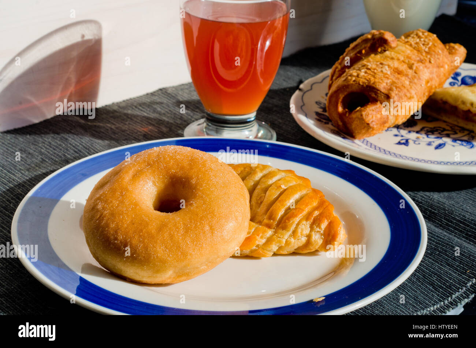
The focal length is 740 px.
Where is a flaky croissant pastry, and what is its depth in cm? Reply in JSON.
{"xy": [387, 79], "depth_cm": 54.0}
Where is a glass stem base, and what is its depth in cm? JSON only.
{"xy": [231, 127], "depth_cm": 54.0}
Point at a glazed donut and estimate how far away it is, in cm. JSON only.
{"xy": [166, 216], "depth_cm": 37.5}
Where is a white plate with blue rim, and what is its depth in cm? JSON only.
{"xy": [234, 277], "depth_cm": 38.4}
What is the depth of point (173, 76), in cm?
63.4
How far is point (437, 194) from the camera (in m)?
0.478
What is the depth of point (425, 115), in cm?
59.0
